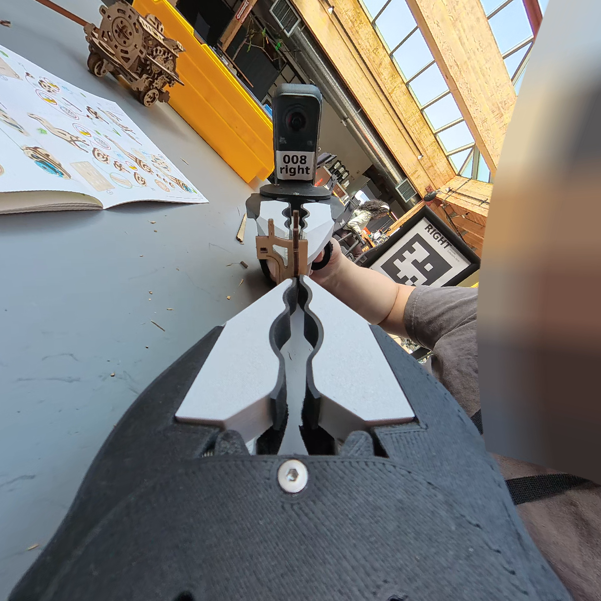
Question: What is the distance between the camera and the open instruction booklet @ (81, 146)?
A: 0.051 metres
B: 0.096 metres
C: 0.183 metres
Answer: C: 0.183 metres

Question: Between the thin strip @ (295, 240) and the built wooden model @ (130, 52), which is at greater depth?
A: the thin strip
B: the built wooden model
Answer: B: the built wooden model

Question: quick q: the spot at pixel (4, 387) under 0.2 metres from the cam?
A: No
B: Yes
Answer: B: Yes

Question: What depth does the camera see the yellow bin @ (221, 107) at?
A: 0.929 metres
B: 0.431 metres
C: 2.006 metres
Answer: B: 0.431 metres

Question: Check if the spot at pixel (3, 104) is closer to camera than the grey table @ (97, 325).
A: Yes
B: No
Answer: B: No

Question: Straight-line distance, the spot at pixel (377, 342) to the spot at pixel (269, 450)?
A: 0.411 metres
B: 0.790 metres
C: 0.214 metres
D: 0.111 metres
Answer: D: 0.111 metres

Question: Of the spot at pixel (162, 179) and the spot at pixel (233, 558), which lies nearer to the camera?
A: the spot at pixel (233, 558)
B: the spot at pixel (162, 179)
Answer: A: the spot at pixel (233, 558)

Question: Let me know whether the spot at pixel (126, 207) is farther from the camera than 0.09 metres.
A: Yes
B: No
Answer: A: Yes

